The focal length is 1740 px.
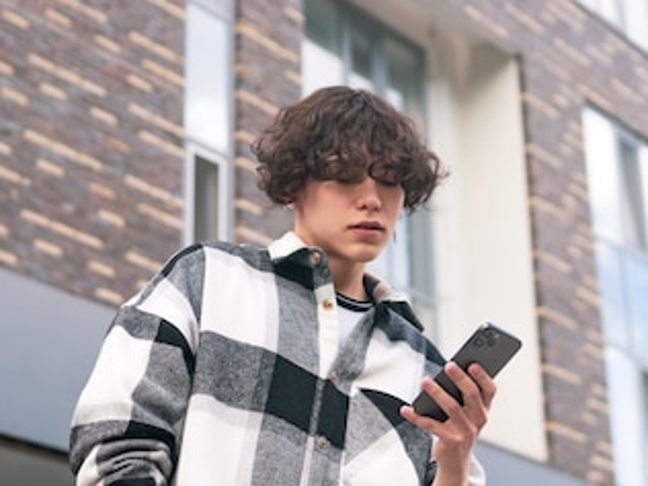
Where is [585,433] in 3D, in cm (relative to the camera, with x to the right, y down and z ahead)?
(231, 168, 1554)

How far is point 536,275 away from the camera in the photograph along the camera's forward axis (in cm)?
1555

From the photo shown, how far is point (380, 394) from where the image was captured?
2.89 m

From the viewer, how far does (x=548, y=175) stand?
16.1m

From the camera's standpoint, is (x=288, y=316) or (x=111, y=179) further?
(x=111, y=179)

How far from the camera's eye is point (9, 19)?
34.7 ft

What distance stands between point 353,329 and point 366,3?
13.0 metres

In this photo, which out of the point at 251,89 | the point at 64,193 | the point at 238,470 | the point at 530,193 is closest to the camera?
the point at 238,470

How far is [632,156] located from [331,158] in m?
15.5

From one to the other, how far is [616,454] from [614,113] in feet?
11.7

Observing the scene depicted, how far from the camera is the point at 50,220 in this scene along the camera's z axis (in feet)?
34.1

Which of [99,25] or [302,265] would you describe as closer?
[302,265]

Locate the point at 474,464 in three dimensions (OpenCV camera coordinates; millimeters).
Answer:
(261, 384, 3041)

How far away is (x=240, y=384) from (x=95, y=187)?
8.16 meters

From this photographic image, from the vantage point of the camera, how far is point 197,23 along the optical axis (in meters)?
12.4

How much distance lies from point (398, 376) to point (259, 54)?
1005 centimetres

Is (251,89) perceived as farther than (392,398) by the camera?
Yes

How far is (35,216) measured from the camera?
10317 millimetres

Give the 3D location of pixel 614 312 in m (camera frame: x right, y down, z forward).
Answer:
(2.76, 0.66, 16.68)

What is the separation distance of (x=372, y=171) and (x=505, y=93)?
13.7 m

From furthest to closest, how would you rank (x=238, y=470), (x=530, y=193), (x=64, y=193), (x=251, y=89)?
1. (x=530, y=193)
2. (x=251, y=89)
3. (x=64, y=193)
4. (x=238, y=470)

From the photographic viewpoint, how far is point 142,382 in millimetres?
2642

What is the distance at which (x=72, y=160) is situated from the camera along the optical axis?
10.7 m
